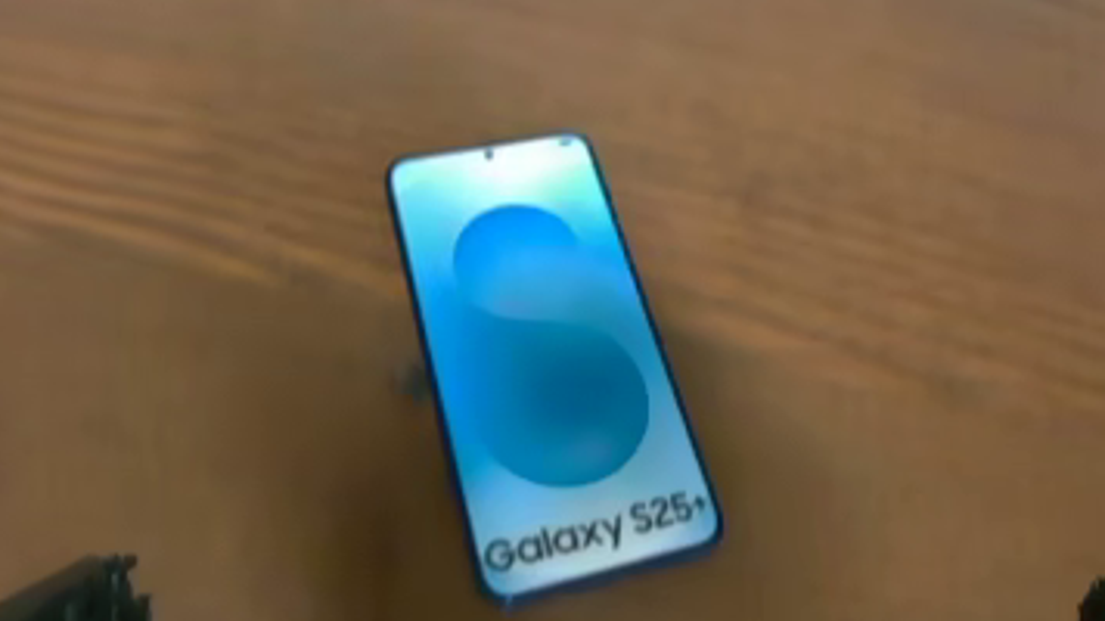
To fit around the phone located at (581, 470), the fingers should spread 7cm.
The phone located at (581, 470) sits 30cm from the camera.
